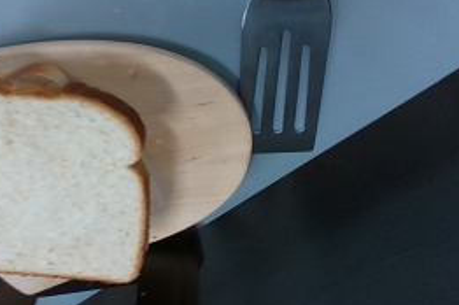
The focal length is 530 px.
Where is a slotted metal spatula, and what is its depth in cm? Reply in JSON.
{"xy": [288, 16], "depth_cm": 25.1}
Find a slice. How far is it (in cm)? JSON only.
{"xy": [27, 176], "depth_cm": 22.8}
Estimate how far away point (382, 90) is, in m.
0.276
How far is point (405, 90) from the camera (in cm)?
27.7
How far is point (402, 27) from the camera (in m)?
0.260
